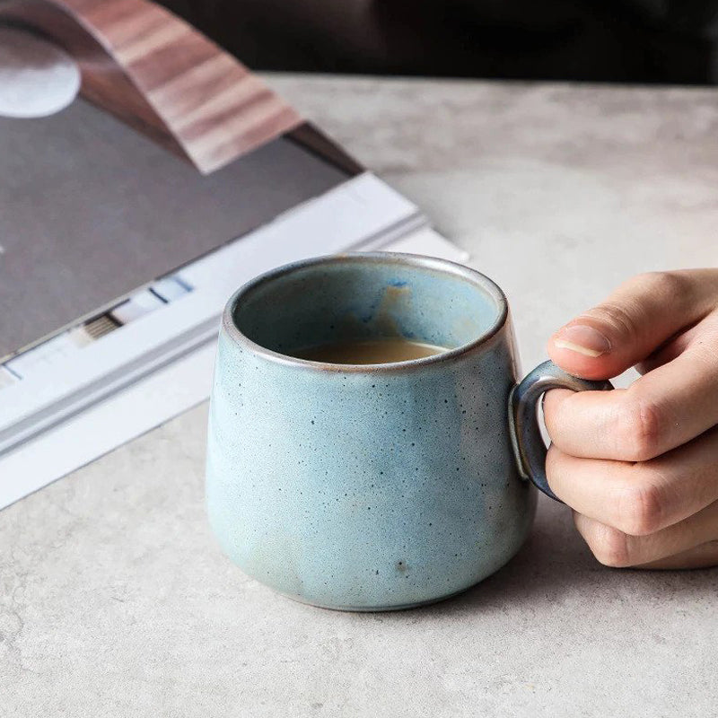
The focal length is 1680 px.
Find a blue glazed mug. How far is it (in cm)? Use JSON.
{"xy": [372, 435], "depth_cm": 46.3}
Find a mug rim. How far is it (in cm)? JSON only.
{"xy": [378, 259], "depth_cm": 52.4}
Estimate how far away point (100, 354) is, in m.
0.64
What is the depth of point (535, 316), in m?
0.68
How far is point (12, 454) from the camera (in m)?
0.59
